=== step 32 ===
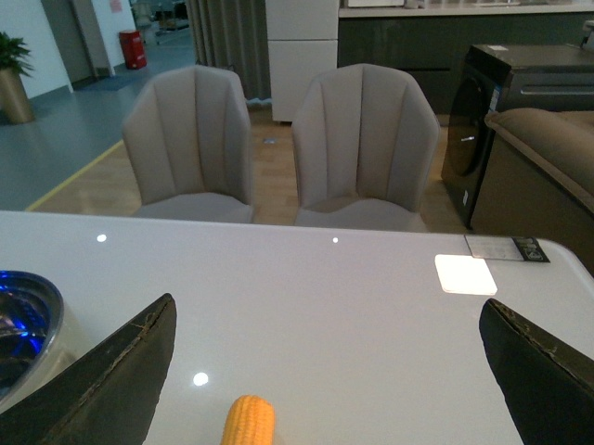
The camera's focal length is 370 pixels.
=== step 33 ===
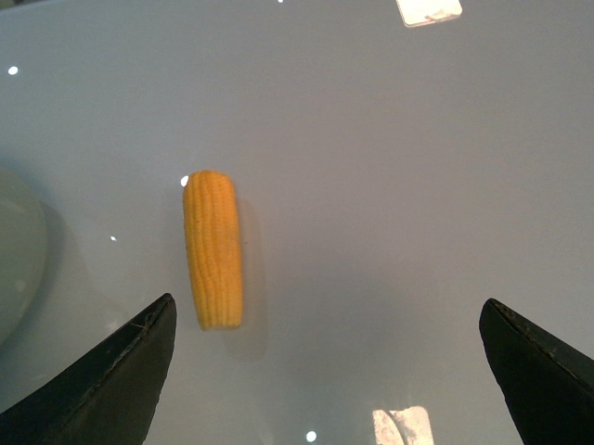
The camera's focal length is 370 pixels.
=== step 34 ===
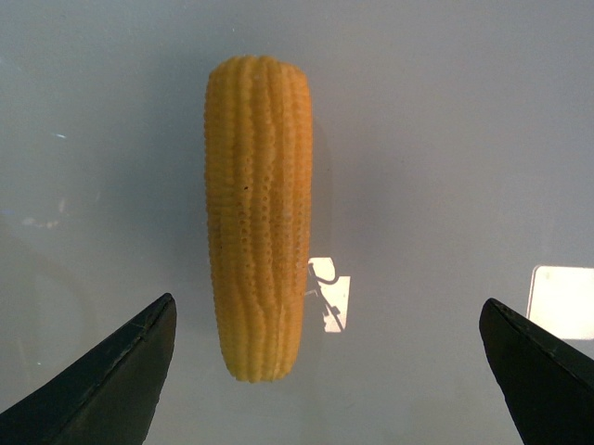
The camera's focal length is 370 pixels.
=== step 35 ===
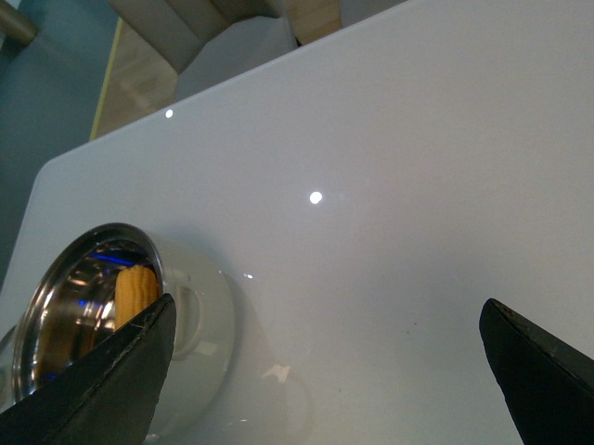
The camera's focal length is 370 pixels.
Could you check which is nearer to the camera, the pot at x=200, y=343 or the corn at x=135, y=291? the pot
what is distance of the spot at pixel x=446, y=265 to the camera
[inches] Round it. ~15 inches
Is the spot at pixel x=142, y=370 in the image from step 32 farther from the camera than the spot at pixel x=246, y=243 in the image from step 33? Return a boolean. false
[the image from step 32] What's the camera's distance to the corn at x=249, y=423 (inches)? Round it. ~14 inches
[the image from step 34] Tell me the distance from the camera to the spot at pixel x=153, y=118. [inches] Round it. ~8 inches
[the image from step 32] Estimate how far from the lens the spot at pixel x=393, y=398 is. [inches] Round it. ~18 inches
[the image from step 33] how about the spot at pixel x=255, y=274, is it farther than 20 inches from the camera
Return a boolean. false
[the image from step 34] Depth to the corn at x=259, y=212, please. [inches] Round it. ~6 inches
